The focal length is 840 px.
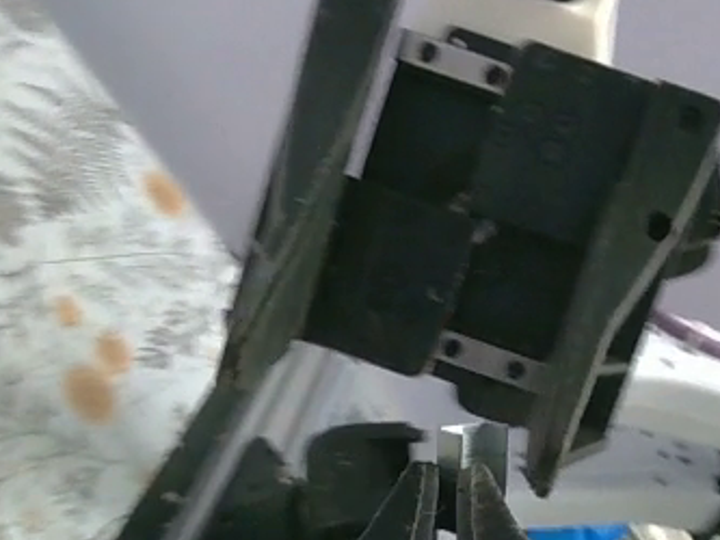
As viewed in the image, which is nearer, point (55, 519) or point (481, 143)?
point (481, 143)

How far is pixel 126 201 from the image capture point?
2.163ft

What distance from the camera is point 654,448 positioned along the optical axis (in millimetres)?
487

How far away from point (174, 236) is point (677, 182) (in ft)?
1.730

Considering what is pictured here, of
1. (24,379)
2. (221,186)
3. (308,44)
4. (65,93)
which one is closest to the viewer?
(308,44)

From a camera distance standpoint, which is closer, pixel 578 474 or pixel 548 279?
pixel 548 279

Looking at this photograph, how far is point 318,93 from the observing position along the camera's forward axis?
0.734 feet

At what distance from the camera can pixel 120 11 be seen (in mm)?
727

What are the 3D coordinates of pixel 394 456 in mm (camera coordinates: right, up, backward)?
(21, -113, -501)

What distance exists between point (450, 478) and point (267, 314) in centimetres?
6.9

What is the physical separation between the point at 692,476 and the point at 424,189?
0.324m

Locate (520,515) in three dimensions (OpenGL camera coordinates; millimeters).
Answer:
(98, -150, -498)

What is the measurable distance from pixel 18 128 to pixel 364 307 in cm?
43.0

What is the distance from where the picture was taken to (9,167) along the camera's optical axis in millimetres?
575

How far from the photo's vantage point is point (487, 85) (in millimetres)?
244

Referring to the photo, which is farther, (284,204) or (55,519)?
(55,519)

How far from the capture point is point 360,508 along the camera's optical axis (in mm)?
483

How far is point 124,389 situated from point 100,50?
12.26 inches

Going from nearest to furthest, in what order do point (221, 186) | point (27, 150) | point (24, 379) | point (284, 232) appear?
point (284, 232) → point (24, 379) → point (27, 150) → point (221, 186)

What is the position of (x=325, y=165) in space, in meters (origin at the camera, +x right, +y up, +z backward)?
(-0.008, 0.025, -0.210)

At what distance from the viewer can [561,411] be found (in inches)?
7.04

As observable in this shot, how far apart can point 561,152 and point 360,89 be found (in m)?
0.058

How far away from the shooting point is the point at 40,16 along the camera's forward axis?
2.226 ft
